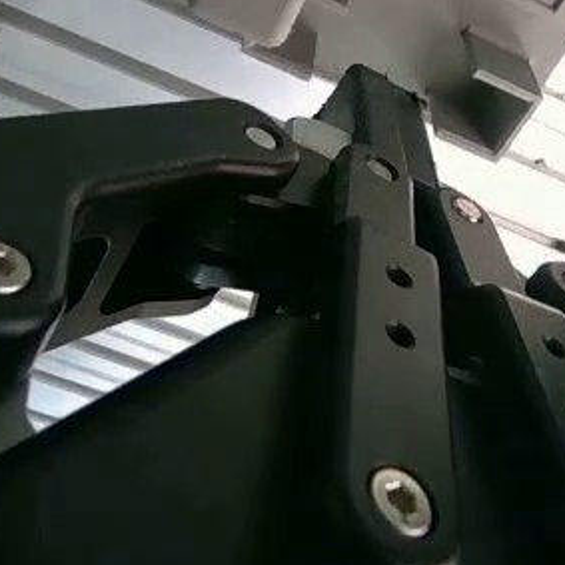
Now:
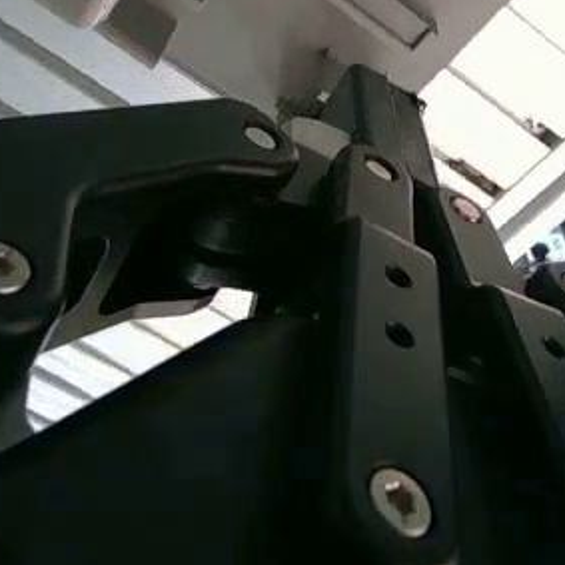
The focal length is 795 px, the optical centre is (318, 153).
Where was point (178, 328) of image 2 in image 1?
hidden
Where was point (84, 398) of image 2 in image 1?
hidden
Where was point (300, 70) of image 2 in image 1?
[443, 55]
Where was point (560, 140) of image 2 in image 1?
out of view
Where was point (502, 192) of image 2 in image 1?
out of view
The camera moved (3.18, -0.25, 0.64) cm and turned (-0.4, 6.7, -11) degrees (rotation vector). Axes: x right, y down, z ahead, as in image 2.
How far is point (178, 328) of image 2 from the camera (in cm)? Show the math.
In image 1: hidden, so can't triangulate
Depth by eye ≈ 47.1 cm
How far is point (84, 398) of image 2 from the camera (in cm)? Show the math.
In image 1: hidden, so can't triangulate
Depth by eye ≈ 50.2 cm
